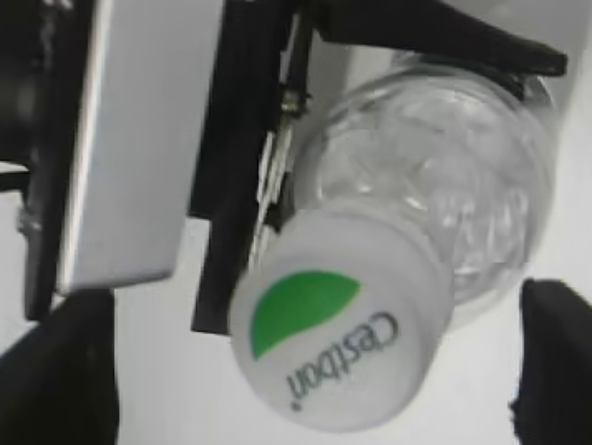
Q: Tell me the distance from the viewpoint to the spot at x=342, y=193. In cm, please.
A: ~16.3cm.
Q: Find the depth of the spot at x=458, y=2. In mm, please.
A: ~265mm.
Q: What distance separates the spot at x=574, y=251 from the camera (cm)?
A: ~28.0cm.
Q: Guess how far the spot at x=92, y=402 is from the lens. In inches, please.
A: ~4.3in.
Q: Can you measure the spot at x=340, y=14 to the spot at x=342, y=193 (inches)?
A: ~2.5in.
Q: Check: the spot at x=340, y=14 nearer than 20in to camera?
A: Yes.
